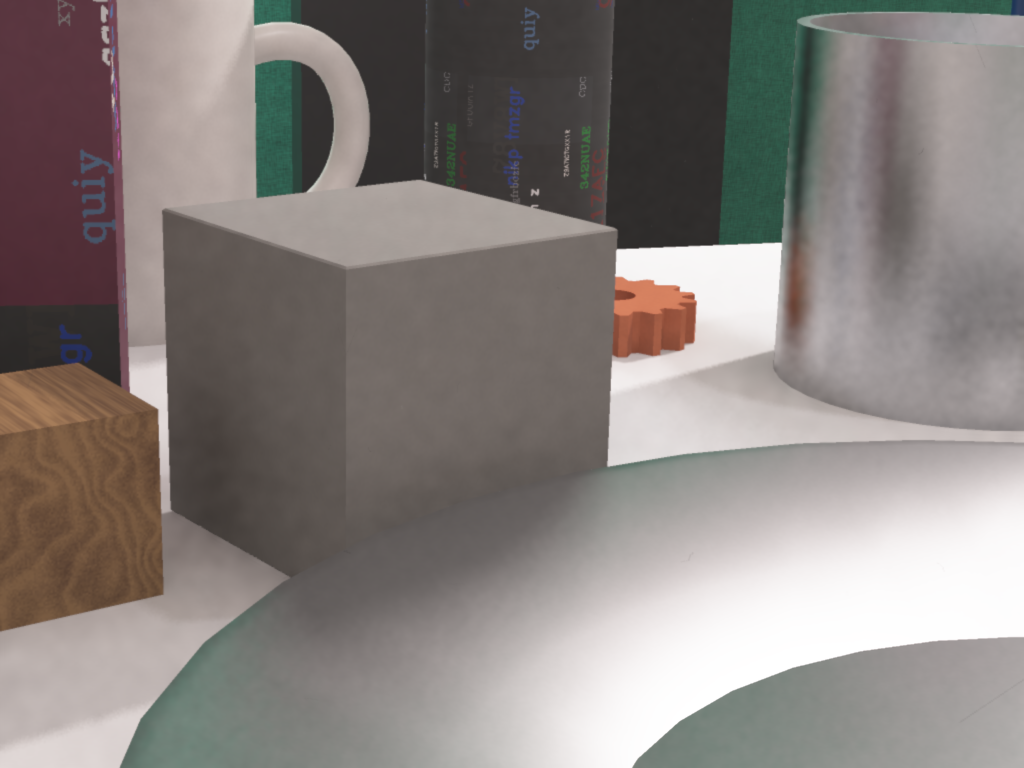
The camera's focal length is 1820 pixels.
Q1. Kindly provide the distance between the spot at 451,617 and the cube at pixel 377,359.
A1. 49 millimeters

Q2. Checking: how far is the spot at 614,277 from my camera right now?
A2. 324 millimeters

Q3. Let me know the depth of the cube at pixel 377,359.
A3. 294 millimeters

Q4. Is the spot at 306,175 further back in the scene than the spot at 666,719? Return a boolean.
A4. true

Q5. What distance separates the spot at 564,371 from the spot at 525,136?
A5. 190 millimeters

